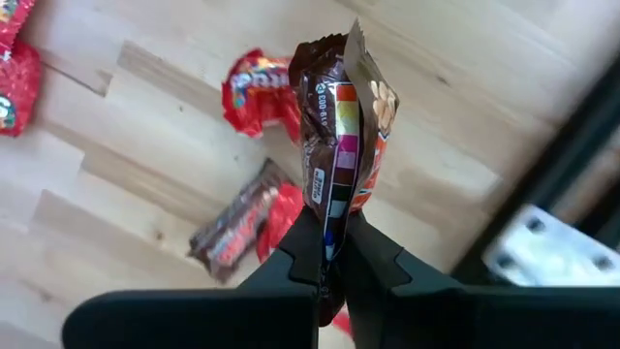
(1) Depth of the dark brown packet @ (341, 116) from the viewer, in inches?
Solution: Somewhere near 3.2 inches.
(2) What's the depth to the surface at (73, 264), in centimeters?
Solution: Approximately 25.3 centimeters.
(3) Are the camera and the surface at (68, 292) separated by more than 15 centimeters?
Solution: Yes.
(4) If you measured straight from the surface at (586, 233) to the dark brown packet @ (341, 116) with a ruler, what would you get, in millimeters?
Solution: About 230 millimeters, straight-line.
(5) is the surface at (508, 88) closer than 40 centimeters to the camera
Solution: Yes.
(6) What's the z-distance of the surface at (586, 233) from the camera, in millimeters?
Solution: The camera is 213 millimeters from the surface at (586, 233).
